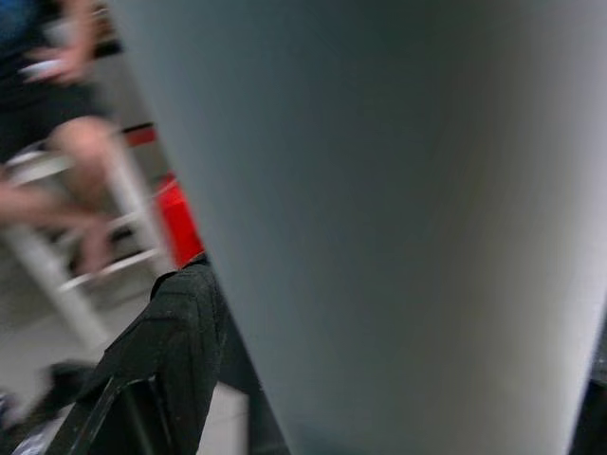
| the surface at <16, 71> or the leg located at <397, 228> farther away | the surface at <16, 71> |
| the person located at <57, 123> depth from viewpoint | 36.2 inches |
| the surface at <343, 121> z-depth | 1.6 inches |
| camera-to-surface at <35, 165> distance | 36.7 inches |
